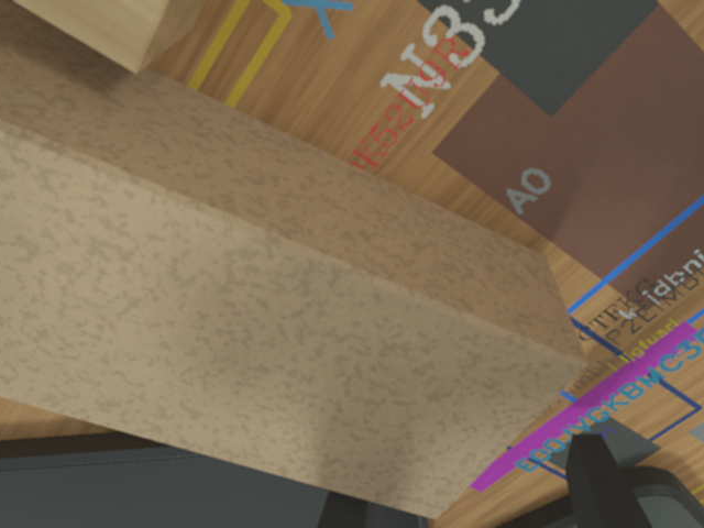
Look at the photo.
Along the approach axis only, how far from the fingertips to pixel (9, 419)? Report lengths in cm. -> 0.6 centimeters
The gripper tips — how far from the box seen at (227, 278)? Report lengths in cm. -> 7.5 centimeters
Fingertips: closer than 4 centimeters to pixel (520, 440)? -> yes
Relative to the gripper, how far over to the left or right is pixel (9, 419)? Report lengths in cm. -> left: 10.4 centimeters
